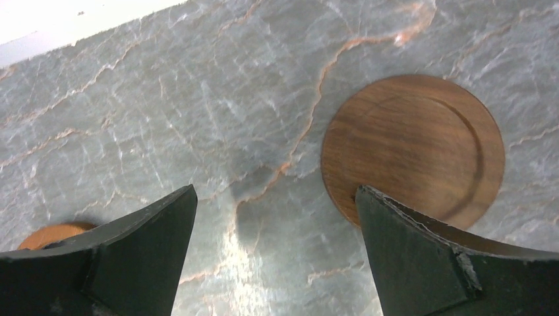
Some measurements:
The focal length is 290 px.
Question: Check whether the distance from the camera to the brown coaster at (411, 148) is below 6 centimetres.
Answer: No

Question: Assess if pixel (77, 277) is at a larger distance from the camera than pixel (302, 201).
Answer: No

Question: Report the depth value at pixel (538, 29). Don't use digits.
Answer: Fourteen centimetres

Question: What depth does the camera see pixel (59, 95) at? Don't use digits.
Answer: Twenty-one centimetres

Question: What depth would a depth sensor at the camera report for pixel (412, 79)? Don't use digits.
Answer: Fifteen centimetres

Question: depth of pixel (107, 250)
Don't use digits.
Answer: Seven centimetres

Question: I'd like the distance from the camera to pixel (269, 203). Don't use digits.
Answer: Seventeen centimetres

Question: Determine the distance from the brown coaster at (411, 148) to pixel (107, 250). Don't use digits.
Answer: Fourteen centimetres

